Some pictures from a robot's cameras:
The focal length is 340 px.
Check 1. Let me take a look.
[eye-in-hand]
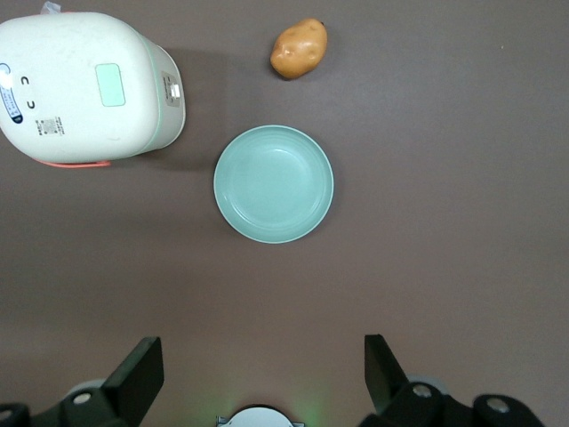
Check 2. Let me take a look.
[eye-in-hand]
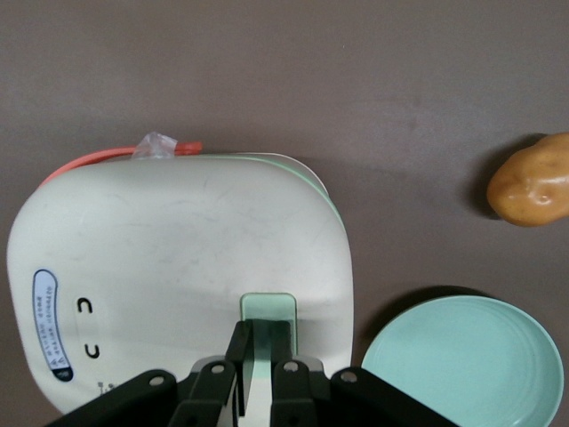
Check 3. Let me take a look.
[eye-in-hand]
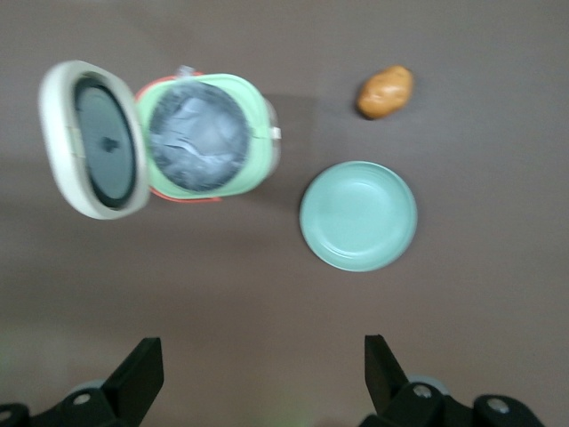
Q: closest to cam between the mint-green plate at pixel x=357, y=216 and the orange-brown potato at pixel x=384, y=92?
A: the orange-brown potato
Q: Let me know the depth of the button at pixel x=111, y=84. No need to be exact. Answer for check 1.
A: 15 inches
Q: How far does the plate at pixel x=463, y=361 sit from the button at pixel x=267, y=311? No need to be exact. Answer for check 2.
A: 11 inches
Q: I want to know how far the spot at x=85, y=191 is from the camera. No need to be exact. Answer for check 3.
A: 14 inches
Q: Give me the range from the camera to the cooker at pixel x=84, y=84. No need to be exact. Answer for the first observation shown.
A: 15 inches
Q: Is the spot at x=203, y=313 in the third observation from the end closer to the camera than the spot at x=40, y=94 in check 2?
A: no
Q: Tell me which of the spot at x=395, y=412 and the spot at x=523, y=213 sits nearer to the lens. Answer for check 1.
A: the spot at x=395, y=412
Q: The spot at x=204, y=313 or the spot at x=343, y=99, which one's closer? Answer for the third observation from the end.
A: the spot at x=343, y=99
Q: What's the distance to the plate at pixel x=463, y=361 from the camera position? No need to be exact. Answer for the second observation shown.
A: 14 inches
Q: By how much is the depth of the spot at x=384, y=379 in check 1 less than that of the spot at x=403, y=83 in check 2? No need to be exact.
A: 8 inches
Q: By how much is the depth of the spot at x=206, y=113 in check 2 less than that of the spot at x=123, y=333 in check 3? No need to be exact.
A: 16 inches
